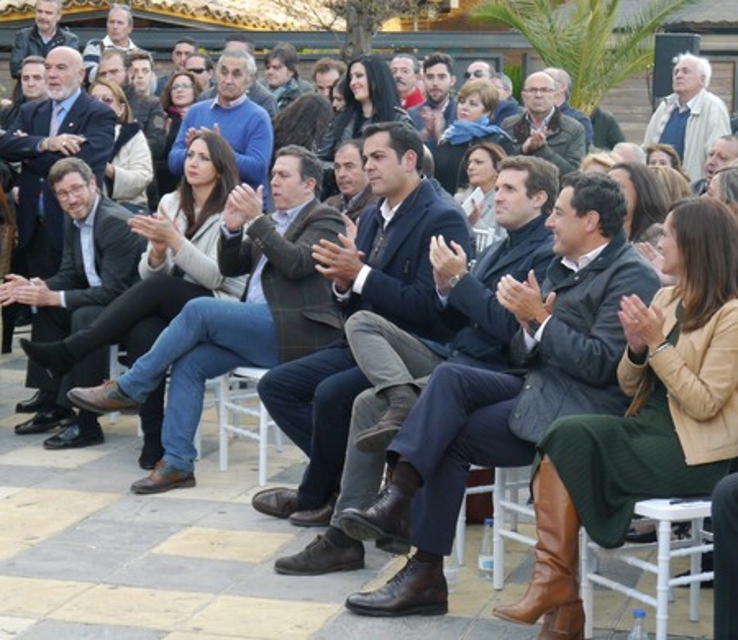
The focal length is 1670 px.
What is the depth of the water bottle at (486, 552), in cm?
665.2
